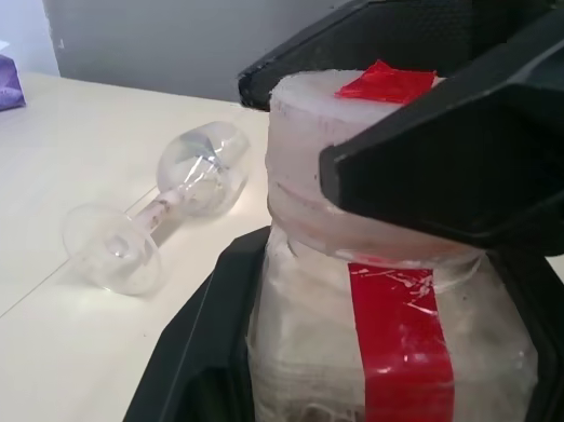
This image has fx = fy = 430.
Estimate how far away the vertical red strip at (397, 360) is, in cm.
6.1
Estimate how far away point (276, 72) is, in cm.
7.9
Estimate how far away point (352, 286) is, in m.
0.065
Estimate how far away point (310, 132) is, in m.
0.062
